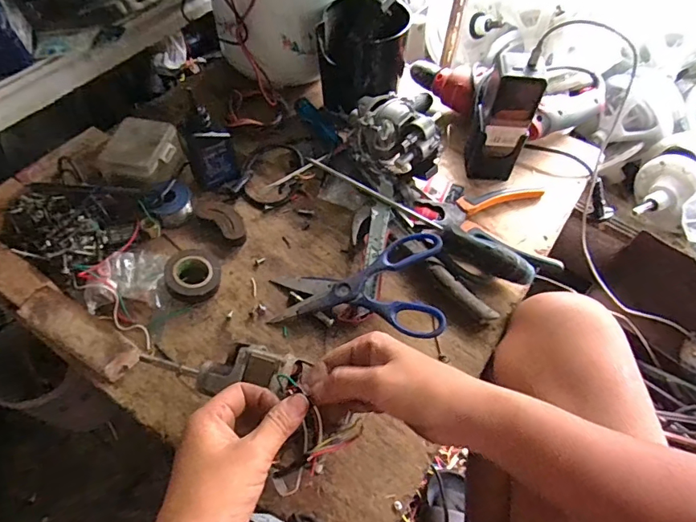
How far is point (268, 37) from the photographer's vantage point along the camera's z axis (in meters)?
0.64

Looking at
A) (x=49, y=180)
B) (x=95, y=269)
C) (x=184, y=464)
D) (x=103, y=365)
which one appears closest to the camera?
(x=184, y=464)

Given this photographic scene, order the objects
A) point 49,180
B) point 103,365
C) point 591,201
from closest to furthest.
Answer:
1. point 103,365
2. point 49,180
3. point 591,201

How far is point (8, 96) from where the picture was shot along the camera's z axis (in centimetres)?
58.0

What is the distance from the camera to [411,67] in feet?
2.29

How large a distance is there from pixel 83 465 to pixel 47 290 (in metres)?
0.39

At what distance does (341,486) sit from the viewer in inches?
16.71

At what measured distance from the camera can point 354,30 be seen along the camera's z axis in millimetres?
596

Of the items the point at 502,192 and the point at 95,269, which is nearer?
the point at 95,269

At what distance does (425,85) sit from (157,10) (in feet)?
1.33

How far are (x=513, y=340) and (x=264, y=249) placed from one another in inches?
11.90

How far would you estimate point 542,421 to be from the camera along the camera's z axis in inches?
11.34

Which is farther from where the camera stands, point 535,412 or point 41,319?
point 41,319

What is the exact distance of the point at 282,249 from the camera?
56.6 centimetres

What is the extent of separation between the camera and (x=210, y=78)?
78.2 centimetres

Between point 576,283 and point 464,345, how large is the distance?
0.41m

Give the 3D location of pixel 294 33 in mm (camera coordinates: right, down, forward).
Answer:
(-75, -321, 650)

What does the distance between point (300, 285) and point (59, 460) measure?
525 mm

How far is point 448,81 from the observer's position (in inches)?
25.94

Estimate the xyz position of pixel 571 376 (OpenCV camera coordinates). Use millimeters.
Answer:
(208, 108, 430)

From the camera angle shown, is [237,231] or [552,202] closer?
[237,231]

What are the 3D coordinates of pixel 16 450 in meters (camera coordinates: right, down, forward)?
(-0.515, 0.295, 0.716)

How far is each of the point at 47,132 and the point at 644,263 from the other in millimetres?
1058
